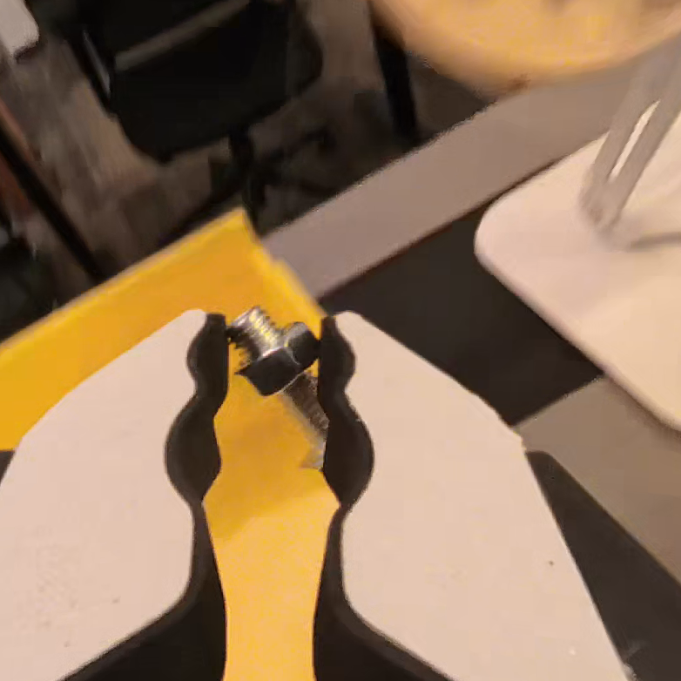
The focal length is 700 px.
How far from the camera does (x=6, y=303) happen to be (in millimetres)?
2117

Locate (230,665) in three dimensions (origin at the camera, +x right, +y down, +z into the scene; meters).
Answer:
(-0.044, 0.126, 0.259)

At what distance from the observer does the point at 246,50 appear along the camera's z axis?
176.7 centimetres

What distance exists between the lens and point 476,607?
0.238ft

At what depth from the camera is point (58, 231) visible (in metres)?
1.844

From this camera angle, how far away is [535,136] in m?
0.406

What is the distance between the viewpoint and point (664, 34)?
0.175 metres

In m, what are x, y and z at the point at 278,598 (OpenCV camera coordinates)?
(-0.027, 0.104, 0.272)

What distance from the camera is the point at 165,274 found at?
0.844ft

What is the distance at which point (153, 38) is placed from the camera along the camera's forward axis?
197.9cm

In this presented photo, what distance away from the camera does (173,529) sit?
0.257ft
